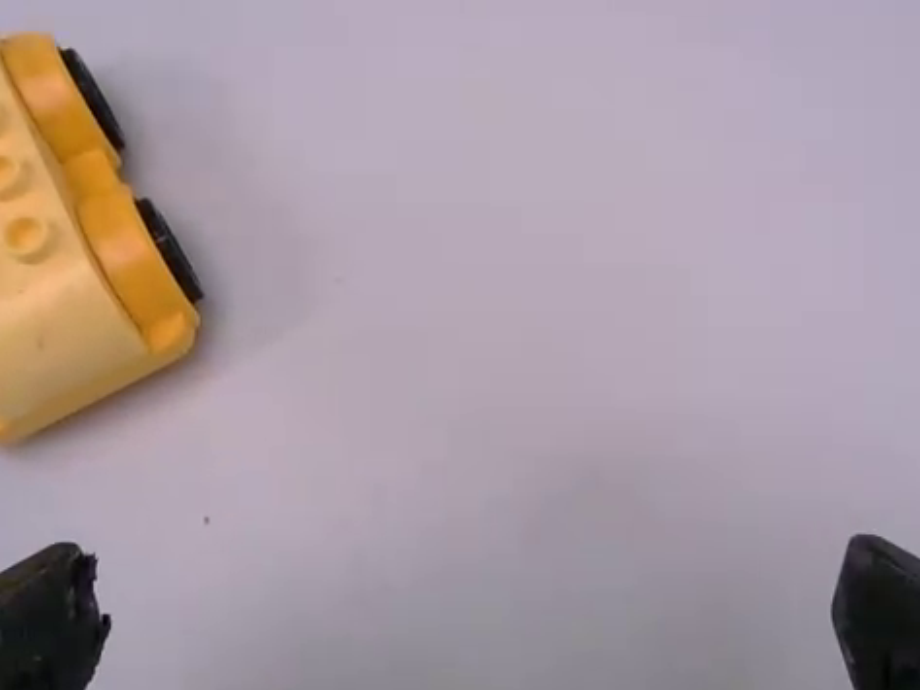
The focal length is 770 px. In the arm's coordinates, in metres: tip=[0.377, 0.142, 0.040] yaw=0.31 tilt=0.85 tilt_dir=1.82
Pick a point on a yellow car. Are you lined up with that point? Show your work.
Yellow car: pixel (2, 228)
Where the gripper would land if lowered straight down: (445, 601)
Error right in the picture: about -0.087 m
Error up in the picture: about 0.066 m
Picture right, in the arm's axes = (cos(yaw), sin(yaw)) = (cos(0.31), sin(0.31)) = (0.952, 0.305)
Picture up, in the arm's axes = (-sin(yaw), cos(yaw)) = (-0.305, 0.952)
Move = error right * picture right + error up * picture up = -0.087 * (0.952, 0.305) + 0.066 * (-0.305, 0.952) = (-0.103, 0.036) m
New position = tip + move = (0.377, 0.142) + (-0.103, 0.036) = (0.274, 0.178) m
Distance to move = sqrt((-0.103)^2 + 0.036^2) = 0.109 m
Lined up (within 0.02 m)? 0.109 >= 0.02, so no
